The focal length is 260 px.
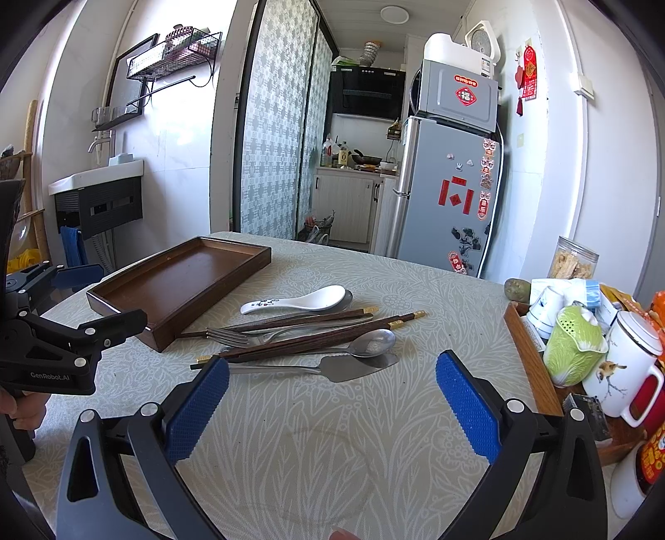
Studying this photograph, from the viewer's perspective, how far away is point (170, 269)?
14.60 inches

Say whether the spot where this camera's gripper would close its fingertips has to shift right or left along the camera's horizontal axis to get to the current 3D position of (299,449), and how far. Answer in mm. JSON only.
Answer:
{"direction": "left", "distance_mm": 24}

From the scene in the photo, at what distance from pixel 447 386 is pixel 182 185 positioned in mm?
1002

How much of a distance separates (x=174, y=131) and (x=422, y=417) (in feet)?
3.54

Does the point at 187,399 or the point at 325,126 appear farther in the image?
the point at 325,126

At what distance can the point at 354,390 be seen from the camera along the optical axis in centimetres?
21.5

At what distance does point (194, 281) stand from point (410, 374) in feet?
1.05

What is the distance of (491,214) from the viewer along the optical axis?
2.773ft

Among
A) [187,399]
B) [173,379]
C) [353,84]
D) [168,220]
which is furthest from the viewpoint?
[353,84]

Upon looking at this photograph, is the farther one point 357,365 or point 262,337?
point 262,337

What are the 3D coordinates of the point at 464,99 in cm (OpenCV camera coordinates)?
(49.9, -67.8, 68.1)

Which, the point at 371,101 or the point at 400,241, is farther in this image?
the point at 371,101

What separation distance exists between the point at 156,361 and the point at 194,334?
55mm

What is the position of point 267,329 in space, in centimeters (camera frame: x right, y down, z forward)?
(-7.3, 5.6, 28.1)

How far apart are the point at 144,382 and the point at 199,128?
853mm

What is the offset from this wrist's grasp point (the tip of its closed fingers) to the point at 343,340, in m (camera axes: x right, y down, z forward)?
(0.012, 0.029, 0.145)

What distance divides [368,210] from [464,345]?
2077 millimetres

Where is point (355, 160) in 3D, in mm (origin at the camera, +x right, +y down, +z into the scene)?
(225, -1129, 2201)

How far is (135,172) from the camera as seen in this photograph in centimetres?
74.7

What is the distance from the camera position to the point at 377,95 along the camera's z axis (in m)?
2.03

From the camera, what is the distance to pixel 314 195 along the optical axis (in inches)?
88.40

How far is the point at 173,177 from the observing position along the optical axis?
30.55 inches

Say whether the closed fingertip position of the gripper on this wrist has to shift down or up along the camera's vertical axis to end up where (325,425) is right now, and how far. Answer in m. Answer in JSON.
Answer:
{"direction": "down", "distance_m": 0.077}

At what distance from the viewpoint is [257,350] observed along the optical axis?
0.24 metres

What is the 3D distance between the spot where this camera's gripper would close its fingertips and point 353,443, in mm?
93

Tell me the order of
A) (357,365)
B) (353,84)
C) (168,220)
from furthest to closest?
(353,84) > (168,220) > (357,365)

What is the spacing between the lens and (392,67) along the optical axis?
1833 millimetres
